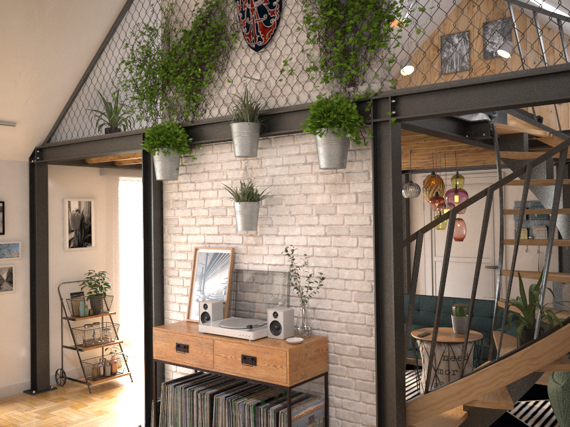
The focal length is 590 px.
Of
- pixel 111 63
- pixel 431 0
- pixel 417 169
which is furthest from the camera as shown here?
pixel 417 169

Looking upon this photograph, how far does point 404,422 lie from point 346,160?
65.6 inches

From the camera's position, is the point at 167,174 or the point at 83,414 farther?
the point at 83,414

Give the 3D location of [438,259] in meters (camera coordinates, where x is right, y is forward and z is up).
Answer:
(2.20, 8.44, -0.66)

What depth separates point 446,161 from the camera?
7011 millimetres

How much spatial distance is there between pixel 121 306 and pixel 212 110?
3.32 meters

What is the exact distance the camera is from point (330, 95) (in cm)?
391

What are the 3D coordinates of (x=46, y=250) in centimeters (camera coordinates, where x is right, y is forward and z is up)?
(-246, 611, -38)

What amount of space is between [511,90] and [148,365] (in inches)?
142

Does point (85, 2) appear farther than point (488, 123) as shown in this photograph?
Yes

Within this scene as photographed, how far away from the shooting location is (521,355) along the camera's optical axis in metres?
3.42

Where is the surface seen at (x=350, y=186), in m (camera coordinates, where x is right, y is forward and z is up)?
(0.43, 3.85, 0.18)

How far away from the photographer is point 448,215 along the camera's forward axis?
11.9 ft

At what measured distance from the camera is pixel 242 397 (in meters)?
3.98

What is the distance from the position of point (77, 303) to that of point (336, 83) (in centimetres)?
403

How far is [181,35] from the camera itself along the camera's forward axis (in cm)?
467

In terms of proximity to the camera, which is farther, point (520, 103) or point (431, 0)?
point (431, 0)

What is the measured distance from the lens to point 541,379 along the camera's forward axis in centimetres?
619

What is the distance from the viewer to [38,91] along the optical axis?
5.48 m

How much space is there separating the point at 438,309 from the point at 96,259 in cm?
441

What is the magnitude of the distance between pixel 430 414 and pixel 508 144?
248 cm

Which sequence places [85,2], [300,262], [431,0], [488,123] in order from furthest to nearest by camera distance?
[431,0] > [85,2] > [488,123] > [300,262]

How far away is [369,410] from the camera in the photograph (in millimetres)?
3775
